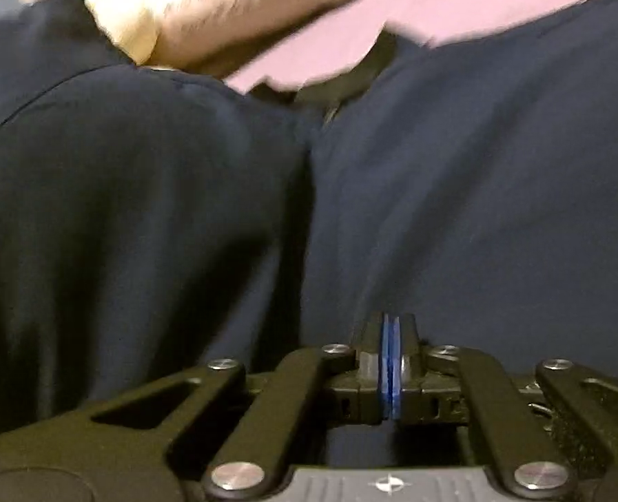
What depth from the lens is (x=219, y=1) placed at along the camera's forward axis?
2.286 ft

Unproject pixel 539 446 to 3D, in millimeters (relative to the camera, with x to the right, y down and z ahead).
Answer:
(30, 27, 60)

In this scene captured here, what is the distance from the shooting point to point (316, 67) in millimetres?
567

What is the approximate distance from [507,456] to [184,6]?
0.799 meters

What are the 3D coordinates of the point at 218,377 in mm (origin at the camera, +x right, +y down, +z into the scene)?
(-16, 23, 90)

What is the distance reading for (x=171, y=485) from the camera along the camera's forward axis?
0.058 meters

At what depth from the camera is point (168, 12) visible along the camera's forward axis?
2.388 ft

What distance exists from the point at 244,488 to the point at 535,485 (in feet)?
0.114

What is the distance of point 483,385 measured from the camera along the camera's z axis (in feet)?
0.270

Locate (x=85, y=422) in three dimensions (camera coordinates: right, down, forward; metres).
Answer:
(-0.035, 0.026, 0.071)

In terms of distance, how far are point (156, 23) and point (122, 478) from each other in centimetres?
78.7

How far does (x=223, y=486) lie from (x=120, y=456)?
0.052 feet

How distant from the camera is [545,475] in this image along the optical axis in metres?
0.054

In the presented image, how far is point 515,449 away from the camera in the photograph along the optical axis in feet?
0.197

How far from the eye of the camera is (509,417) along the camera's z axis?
69mm

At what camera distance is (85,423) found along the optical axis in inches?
2.77

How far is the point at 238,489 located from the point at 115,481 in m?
0.016
